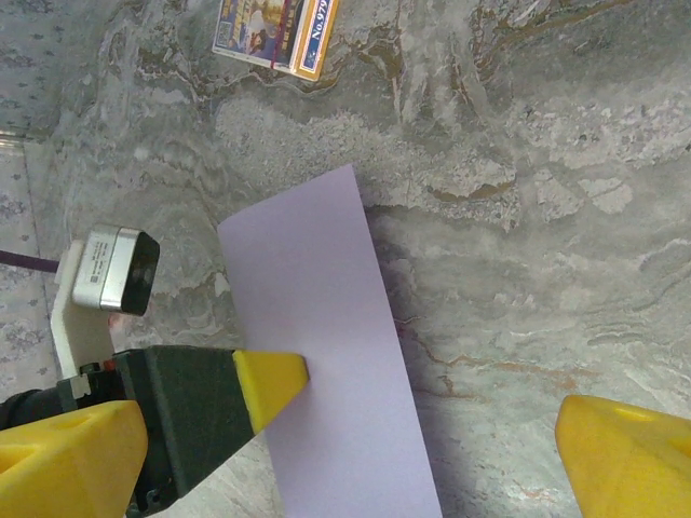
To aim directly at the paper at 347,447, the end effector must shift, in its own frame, down.
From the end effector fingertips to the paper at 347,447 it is 11.4 cm.
